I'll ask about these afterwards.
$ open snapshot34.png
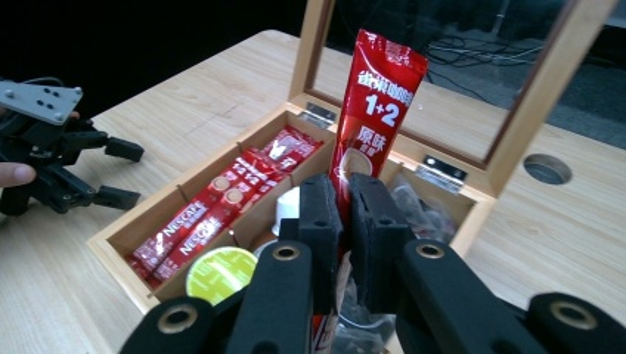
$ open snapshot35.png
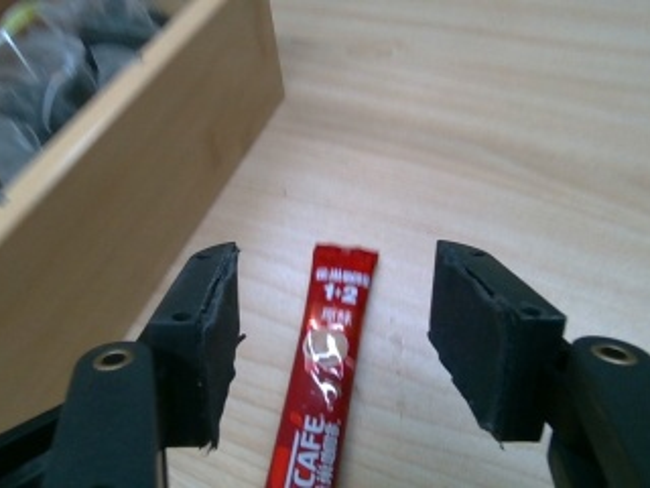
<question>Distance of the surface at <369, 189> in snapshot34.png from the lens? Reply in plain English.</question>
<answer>Estimated at 9.2 cm.</answer>
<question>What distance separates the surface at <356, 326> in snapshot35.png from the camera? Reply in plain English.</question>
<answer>Depth: 16.5 cm.</answer>
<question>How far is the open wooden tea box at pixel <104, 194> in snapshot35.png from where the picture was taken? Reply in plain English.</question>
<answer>The depth is 14.4 cm.</answer>
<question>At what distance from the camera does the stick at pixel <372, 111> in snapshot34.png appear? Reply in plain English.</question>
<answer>10.2 cm.</answer>
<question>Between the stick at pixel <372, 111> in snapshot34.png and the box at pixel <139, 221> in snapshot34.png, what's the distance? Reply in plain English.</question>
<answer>Just about 23.4 cm.</answer>
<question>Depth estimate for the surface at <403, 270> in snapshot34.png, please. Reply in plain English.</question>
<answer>The depth is 6.9 cm.</answer>
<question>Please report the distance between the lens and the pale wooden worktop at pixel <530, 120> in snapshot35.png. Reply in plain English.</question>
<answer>About 22.8 cm from the camera.</answer>
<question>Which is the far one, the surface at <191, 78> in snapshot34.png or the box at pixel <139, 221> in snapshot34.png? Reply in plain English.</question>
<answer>The surface at <191, 78> in snapshot34.png, it's more distant.</answer>
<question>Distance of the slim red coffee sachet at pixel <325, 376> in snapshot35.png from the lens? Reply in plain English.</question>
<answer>Depth: 15.4 cm.</answer>
